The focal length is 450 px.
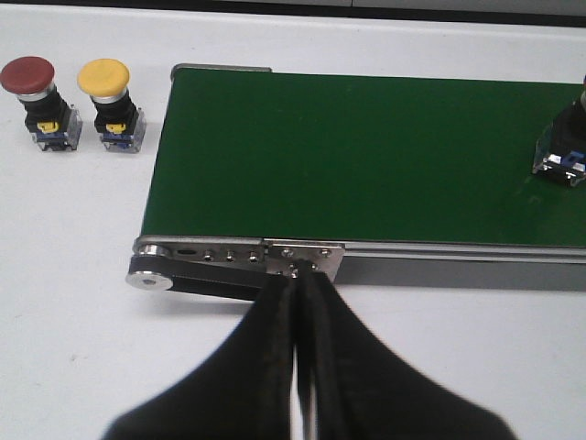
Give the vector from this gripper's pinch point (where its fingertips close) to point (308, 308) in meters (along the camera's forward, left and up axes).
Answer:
(-0.023, -0.003, 0.011)

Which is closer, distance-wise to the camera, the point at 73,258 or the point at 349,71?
the point at 73,258

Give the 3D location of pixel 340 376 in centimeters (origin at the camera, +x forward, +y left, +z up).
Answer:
(6.7, -0.7, -2.6)

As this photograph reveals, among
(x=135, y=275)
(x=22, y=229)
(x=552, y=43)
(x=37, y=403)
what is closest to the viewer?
(x=135, y=275)

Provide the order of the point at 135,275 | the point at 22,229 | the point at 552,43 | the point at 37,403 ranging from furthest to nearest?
1. the point at 552,43
2. the point at 22,229
3. the point at 37,403
4. the point at 135,275

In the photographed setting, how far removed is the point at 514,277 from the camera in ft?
1.138

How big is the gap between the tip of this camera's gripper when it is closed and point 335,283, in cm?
23.4

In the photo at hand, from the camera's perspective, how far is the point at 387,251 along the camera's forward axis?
0.956 ft

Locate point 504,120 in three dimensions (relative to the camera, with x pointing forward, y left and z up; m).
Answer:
(0.350, -0.163, 0.062)

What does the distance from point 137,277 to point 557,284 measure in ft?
1.009

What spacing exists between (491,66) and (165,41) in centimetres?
34.7

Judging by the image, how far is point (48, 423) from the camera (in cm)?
28.4

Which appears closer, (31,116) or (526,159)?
(526,159)

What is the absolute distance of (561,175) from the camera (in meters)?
0.315

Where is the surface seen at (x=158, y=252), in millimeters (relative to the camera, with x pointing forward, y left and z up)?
(273, 82, -31)

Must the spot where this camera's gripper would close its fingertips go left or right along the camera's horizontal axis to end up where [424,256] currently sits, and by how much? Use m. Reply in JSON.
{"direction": "right", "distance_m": 0.086}

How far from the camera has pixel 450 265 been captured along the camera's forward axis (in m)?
0.322

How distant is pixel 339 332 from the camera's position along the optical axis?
8.2cm

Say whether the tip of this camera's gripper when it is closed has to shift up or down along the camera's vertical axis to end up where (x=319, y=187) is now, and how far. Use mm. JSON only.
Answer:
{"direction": "up", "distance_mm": 43}

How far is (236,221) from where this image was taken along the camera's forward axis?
0.947 feet

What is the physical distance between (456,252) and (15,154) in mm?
365

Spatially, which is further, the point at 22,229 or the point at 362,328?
the point at 22,229

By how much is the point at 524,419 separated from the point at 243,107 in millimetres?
291

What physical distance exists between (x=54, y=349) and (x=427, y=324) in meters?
0.261

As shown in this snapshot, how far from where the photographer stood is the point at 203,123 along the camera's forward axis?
33.2cm

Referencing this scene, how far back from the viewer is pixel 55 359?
30.4 centimetres

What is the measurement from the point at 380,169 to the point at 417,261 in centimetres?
6.9
